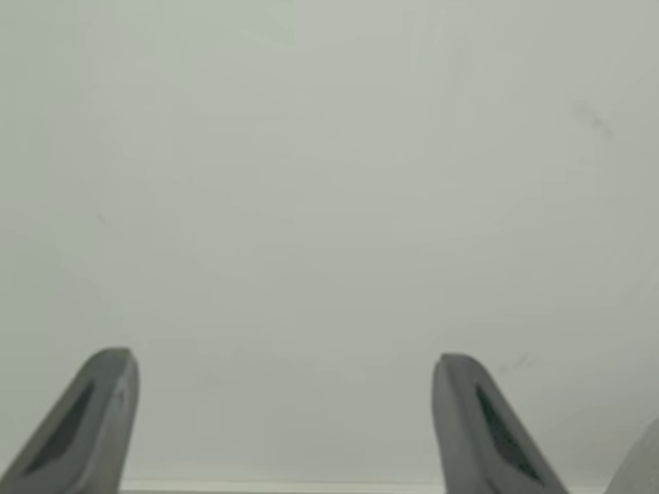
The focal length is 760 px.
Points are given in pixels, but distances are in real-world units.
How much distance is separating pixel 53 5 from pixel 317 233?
286 mm

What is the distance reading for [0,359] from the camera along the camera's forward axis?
0.753 meters

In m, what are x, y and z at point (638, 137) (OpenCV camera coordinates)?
(0.239, -0.084, 0.609)

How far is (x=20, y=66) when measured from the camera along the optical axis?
64.1cm

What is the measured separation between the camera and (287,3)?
0.602 m

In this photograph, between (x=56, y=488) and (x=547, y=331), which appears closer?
(x=56, y=488)

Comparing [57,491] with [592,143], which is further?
[592,143]

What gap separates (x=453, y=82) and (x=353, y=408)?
319 mm

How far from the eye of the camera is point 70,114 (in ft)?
2.137

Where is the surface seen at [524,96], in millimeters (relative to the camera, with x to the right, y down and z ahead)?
(149, -116, 607)

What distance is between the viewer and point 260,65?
0.620 m

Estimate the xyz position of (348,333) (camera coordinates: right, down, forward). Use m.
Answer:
(0.015, 0.081, 0.698)

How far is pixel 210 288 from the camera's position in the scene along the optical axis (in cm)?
69.6

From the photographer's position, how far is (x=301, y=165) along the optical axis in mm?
646

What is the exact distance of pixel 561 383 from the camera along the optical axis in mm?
693

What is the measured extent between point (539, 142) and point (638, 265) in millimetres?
138

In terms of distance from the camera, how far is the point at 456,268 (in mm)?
664

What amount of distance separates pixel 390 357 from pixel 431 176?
177 mm

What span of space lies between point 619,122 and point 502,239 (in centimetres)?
12.8

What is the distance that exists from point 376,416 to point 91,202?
1.105ft
